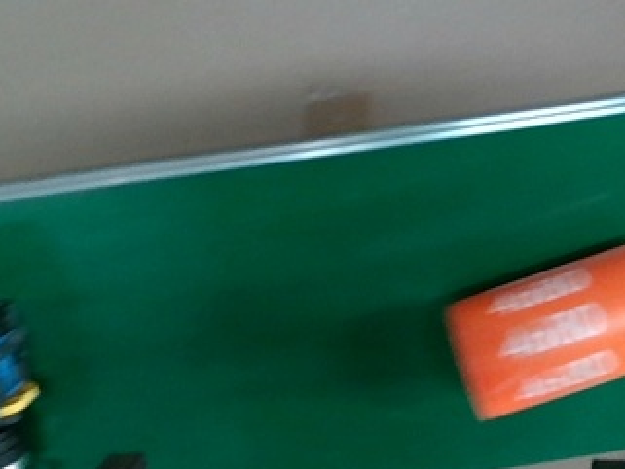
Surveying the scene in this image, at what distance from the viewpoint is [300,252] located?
292mm

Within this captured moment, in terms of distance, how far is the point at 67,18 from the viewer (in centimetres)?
33.9

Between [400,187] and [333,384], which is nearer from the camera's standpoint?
[400,187]

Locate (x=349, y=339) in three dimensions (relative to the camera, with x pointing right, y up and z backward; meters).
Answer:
(0.015, -0.041, -0.302)

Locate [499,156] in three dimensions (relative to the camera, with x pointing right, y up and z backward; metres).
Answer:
(0.070, 0.029, -0.274)

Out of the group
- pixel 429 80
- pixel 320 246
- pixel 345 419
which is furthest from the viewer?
pixel 429 80

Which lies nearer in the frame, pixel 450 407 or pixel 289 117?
pixel 450 407

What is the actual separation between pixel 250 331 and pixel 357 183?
0.240ft

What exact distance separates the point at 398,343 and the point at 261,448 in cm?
7.2

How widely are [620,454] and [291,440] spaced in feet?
0.628

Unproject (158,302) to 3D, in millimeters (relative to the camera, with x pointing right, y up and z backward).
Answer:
(-58, -26, -303)

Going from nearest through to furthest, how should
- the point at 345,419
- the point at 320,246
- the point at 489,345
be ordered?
the point at 489,345
the point at 320,246
the point at 345,419

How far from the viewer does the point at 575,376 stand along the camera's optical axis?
26.1cm

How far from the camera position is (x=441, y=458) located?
1.034 ft

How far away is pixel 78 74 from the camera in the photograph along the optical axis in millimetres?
346

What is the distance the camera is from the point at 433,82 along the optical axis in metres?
0.335

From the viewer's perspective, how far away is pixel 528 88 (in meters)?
0.332

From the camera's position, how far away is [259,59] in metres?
0.338

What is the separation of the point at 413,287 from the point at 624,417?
0.354ft

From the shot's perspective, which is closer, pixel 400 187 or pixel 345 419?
pixel 400 187

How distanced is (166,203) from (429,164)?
0.098 meters

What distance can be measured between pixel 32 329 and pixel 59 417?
39 mm

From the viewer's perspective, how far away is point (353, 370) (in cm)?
30.6
